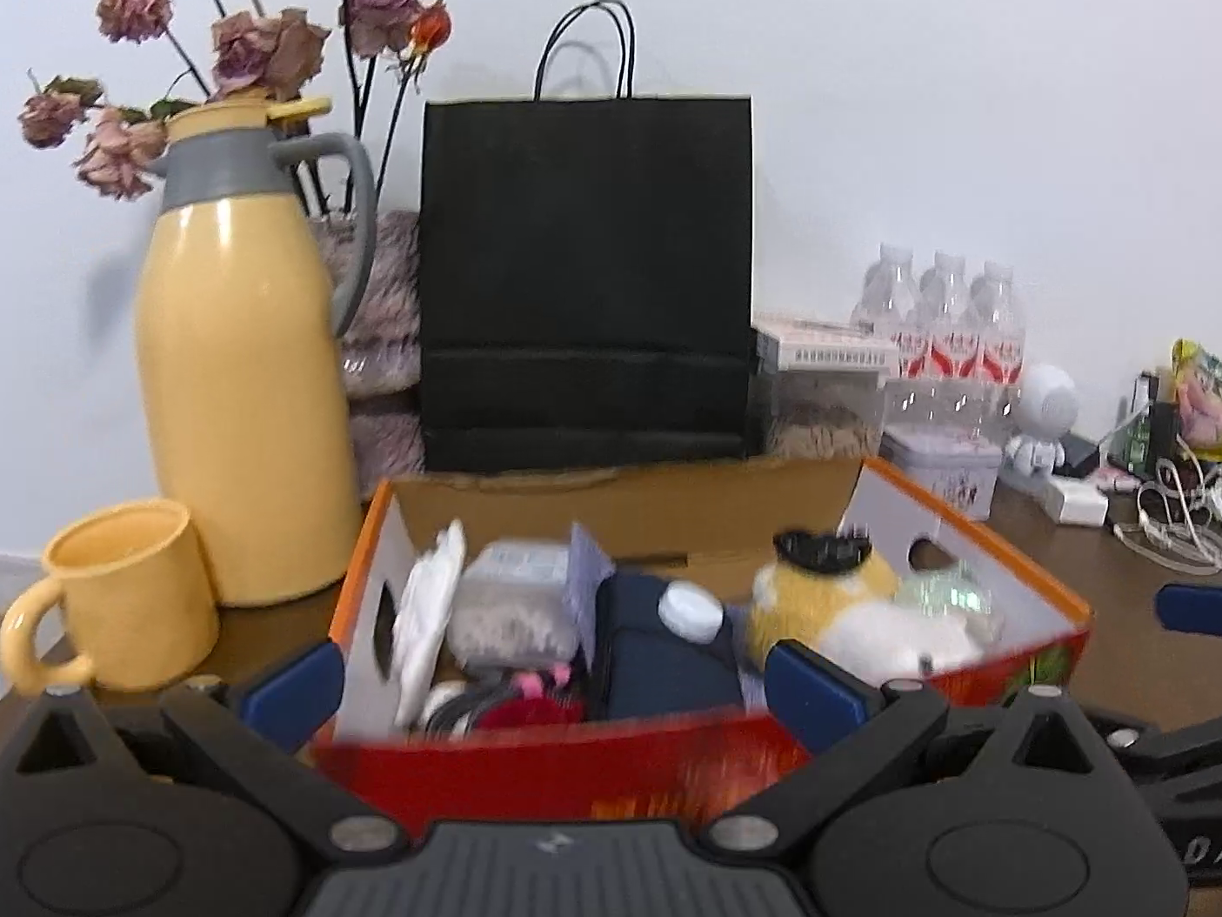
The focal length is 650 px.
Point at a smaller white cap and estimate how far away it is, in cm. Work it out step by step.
Location: (692, 611)
Edge pixels: (661, 597), (720, 627)
Apparent size = √((720 - 661)² + (627 - 597)²) = 66 px
Real size ≈ 3.1 cm
Distance from the camera = focal length × real size / apparent size = 650 × 3.1 / 66 = 30.5 cm
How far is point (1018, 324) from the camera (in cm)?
51.0
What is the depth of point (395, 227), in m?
0.466
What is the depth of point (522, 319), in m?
0.480
